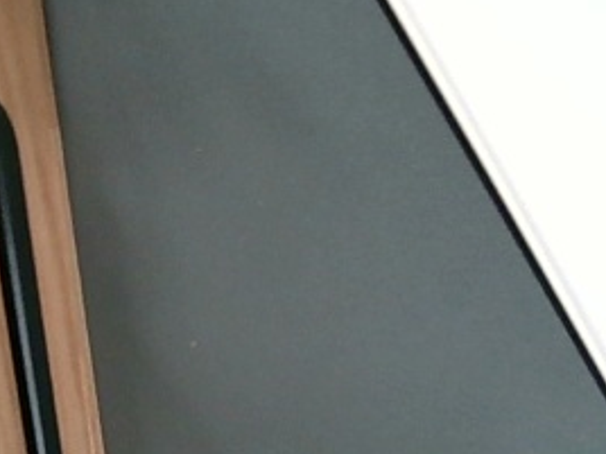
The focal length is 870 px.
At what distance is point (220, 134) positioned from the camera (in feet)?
1.197

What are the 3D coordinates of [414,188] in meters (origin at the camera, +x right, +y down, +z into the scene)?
(0.043, -0.015, 0.362)

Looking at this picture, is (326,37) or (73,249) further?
(73,249)

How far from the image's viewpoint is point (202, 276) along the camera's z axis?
0.381m

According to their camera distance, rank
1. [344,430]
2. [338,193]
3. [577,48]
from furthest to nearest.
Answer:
1. [344,430]
2. [338,193]
3. [577,48]

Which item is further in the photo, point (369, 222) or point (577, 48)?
point (369, 222)

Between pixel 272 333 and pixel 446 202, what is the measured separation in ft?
0.302

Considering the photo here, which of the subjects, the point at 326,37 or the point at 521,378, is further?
the point at 521,378

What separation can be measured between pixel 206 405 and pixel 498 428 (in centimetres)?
12.6

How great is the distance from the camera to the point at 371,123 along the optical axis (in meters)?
0.357

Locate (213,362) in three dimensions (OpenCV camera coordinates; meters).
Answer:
(-0.041, 0.061, 0.389)

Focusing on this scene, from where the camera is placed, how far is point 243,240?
375 millimetres

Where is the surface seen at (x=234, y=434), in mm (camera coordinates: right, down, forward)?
(-32, 96, 396)

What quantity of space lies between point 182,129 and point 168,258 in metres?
0.057

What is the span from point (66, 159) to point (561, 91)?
20.1cm

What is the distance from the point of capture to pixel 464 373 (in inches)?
14.88

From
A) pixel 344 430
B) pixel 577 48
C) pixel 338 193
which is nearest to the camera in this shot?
pixel 577 48

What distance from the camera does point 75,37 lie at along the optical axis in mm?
362

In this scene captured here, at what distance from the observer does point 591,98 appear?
346 mm

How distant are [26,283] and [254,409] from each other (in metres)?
0.167

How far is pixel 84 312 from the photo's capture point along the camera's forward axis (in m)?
0.389

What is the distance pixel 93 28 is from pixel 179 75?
0.042 metres

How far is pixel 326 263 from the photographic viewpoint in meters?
0.373
